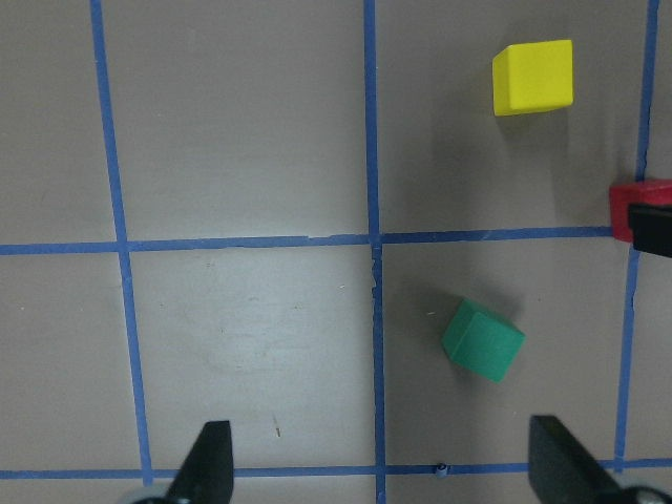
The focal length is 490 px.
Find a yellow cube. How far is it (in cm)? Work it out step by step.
Location: (532, 79)
Endpoints: (493, 81), (572, 73)
Size in the image = sqrt((572 - 493)^2 + (81 - 73)^2) = 79 px
Actual size: about 6.1 cm
Depth = focal length * actual size / size in the image = 490 * 6.1 / 79 = 37.8 cm
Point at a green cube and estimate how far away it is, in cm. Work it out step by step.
Location: (481, 341)
Endpoints: (449, 323), (514, 358)
Size in the image = sqrt((514 - 449)^2 + (358 - 323)^2) = 74 px
Actual size: about 6.4 cm
Depth = focal length * actual size / size in the image = 490 * 6.4 / 74 = 42.4 cm
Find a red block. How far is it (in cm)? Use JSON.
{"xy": [652, 191], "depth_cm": 39.5}
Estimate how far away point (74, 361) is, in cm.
48.3
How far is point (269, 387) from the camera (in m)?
0.48
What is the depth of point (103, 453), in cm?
50.0
